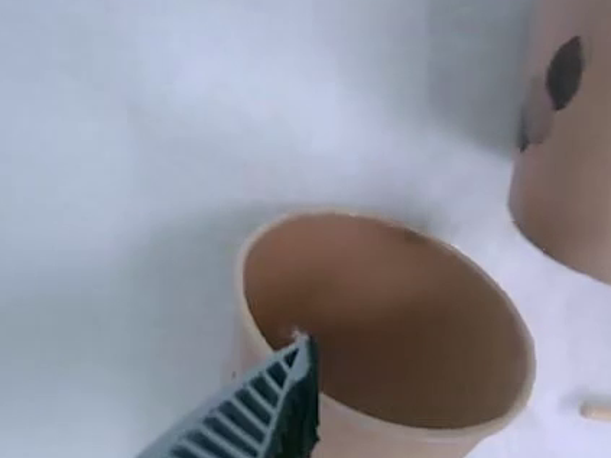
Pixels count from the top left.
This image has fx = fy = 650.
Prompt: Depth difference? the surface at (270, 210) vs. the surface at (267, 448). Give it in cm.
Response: 8.8cm

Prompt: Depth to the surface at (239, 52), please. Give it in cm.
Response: 16.7cm

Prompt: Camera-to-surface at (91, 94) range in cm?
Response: 17.3cm

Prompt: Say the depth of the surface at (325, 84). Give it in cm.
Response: 16.9cm

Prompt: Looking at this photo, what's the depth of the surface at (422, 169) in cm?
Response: 17.7cm

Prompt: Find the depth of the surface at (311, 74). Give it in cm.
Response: 16.8cm

